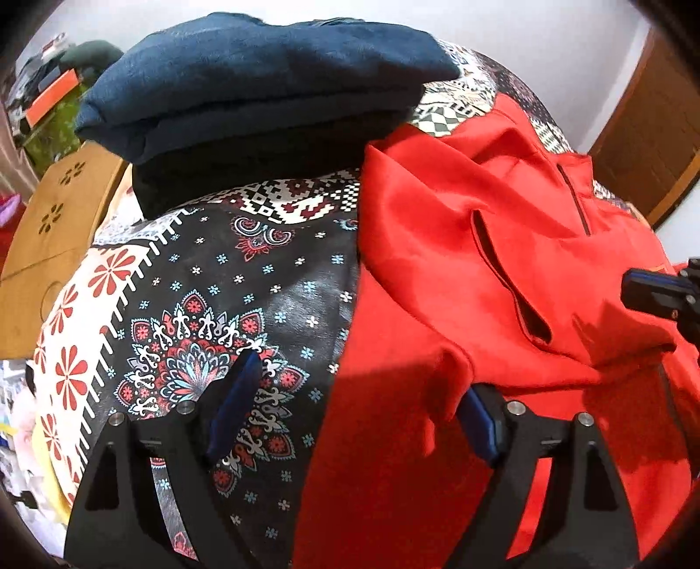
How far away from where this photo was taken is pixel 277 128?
15.0 centimetres

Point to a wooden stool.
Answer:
[53, 228]

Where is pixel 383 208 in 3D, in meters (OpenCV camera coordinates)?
(0.017, -0.039, 0.135)

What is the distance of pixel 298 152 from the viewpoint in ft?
0.599

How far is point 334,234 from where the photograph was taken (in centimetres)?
16.2

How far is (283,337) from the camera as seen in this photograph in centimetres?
13.7

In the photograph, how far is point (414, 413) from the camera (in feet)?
0.312

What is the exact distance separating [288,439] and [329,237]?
0.116 meters

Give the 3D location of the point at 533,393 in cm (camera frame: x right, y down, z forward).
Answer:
(9.5, 5.7, 10.8)

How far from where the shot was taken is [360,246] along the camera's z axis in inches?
5.72

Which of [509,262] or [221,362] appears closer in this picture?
[221,362]

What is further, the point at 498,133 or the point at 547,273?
the point at 498,133

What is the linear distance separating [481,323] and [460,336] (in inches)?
0.66

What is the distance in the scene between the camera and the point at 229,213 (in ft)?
0.566

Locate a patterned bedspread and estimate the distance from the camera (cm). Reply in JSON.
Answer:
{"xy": [210, 307], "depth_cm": 13.5}

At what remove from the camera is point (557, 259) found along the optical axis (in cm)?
16.5

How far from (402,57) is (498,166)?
0.141 m

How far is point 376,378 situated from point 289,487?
0.073 metres
